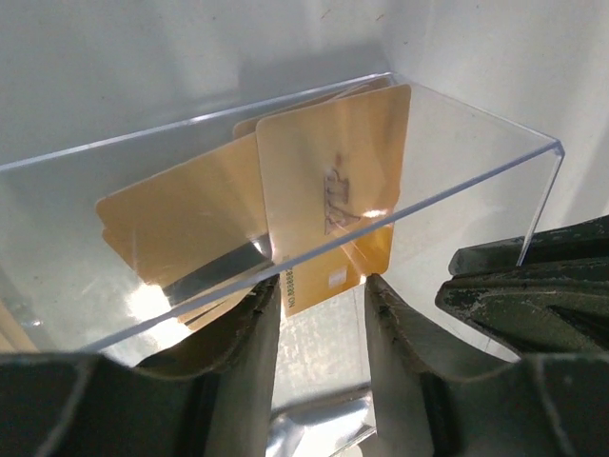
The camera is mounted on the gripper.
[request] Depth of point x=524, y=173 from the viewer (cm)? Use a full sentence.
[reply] In camera coordinates, point x=524, y=173 has a depth of 22.0 centimetres.
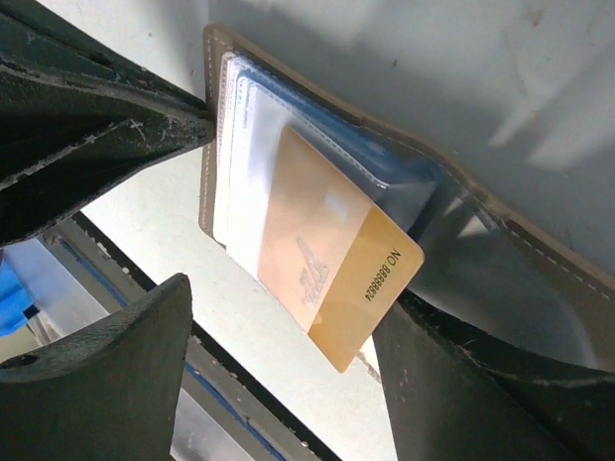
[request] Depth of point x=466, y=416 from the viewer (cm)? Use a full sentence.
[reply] In camera coordinates, point x=466, y=416 has a depth of 7.2 centimetres.
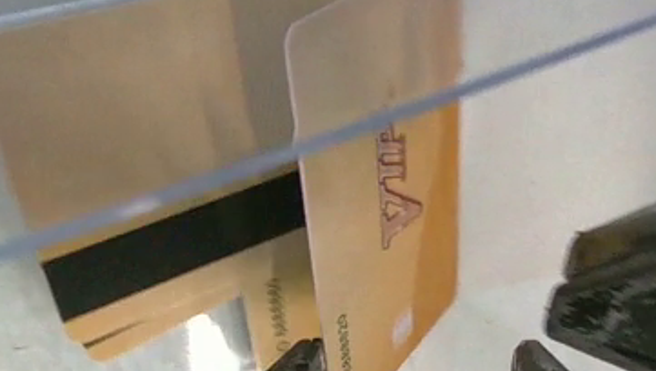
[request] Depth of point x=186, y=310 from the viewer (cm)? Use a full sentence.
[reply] In camera coordinates, point x=186, y=310 has a depth of 15.1 centimetres.
